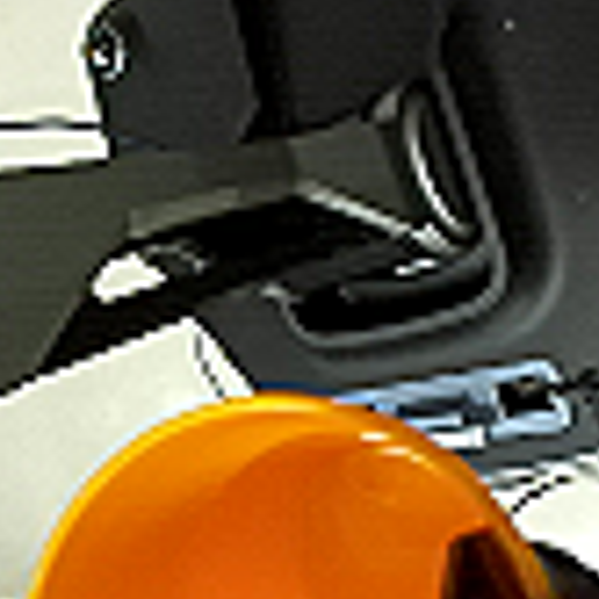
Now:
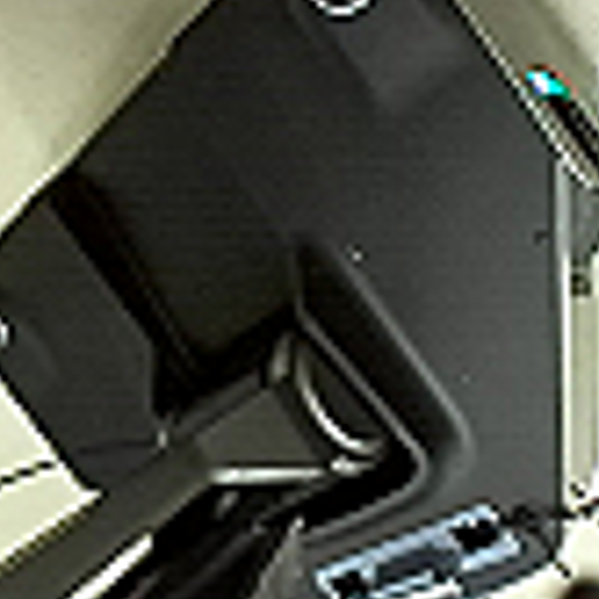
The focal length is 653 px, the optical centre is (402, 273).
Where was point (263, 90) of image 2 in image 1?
out of view
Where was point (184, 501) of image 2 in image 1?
[238, 177]
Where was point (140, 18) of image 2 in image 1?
out of view
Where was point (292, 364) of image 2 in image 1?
[402, 109]
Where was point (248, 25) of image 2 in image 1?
out of view
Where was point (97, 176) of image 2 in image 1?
out of view
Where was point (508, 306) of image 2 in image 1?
out of view
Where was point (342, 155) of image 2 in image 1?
out of view
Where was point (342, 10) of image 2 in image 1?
out of view
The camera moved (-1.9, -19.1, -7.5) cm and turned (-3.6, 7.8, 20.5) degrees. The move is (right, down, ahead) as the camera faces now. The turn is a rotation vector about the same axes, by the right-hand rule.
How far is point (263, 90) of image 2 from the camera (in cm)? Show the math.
Same point in image 1: out of view, so can't triangulate
Estimated depth ~ 49.6 cm
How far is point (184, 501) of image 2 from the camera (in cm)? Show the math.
Same point in image 1: (238, 177)
Lens distortion: small
With the camera's turn undone = (238, 177) rotated by (3.6, -7.8, -20.5) degrees = (107, 214)
Parallax in y = 214 - 501 = -287 px
Pixels from centre = 214 - 273 = -59 px
Depth = (focal length * move down - pixels from centre * move ahead) / parallax = (653 * (-19.1) - (-59) * (-7.5)) / (-287) = (-12472.3 - 442.5) / (-287) = -12914.8 / (-287) = 45.0 cm
